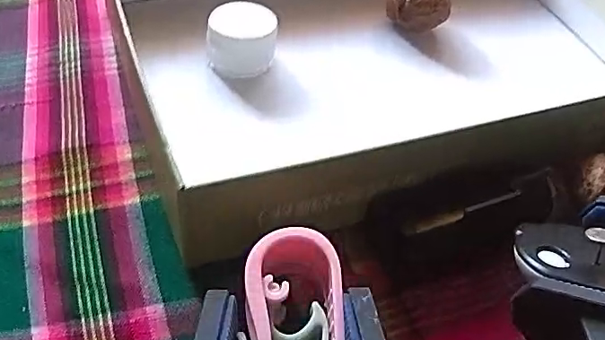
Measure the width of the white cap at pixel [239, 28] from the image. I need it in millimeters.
approx. 26 millimeters
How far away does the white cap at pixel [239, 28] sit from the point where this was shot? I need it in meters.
approx. 0.205 meters
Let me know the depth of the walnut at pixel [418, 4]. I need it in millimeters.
approx. 234 millimeters
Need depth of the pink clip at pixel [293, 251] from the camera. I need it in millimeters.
approx. 125 millimeters
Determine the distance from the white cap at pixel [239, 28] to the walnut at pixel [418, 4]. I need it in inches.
approx. 3.3 inches
